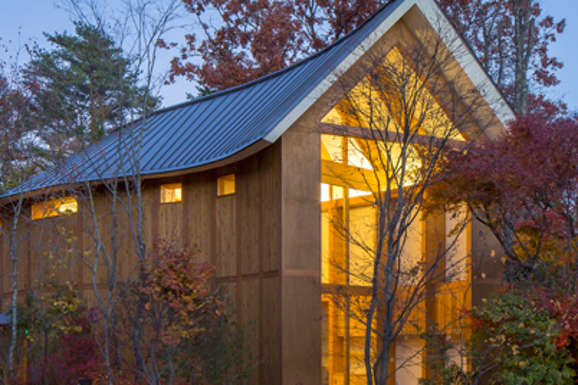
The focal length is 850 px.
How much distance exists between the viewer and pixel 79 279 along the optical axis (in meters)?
17.1

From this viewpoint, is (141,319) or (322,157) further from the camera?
(322,157)

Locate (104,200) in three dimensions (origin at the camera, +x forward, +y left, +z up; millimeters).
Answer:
(16753, 3642, -147)

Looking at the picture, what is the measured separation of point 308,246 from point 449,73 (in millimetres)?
3940

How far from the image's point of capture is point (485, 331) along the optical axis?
12317 mm

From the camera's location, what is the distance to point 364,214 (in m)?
15.7

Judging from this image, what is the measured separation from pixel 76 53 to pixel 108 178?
71.9 feet

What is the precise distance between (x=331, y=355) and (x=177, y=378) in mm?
2846

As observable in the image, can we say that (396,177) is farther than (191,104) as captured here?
No

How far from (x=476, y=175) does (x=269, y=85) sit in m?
4.99

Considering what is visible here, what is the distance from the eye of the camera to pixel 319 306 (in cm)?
1344

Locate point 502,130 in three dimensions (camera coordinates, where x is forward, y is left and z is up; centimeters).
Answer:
(1499, -378, 111)

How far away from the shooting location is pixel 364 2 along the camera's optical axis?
2481cm

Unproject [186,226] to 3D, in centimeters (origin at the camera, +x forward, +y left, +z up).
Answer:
(1542, 186, -60)

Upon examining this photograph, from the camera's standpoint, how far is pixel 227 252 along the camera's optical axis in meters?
14.6

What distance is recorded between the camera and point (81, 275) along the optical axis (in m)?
17.2

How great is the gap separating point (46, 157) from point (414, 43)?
12326 millimetres

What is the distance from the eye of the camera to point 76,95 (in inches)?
950

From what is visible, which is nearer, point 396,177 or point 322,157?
point 396,177

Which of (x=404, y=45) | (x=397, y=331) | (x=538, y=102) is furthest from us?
(x=538, y=102)

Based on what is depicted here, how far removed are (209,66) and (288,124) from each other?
14101 mm

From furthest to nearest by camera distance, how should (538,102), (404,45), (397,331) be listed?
(538,102), (404,45), (397,331)

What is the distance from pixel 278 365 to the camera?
13.1 meters
